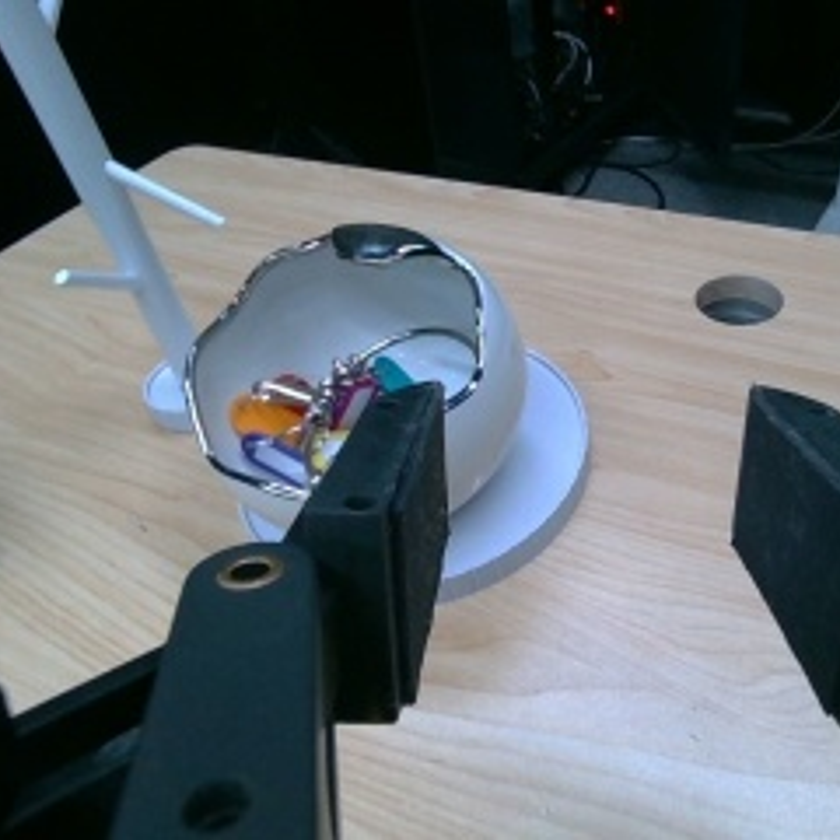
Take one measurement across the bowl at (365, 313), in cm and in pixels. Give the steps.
Real size ≈ 13.6 cm
Edge pixels: (183, 389), (524, 354)
Size in the image = √((524 − 183)² + (389 − 354)²) = 343 px
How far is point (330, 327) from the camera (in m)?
0.355
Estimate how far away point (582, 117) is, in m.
1.890
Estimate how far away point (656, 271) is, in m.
0.471
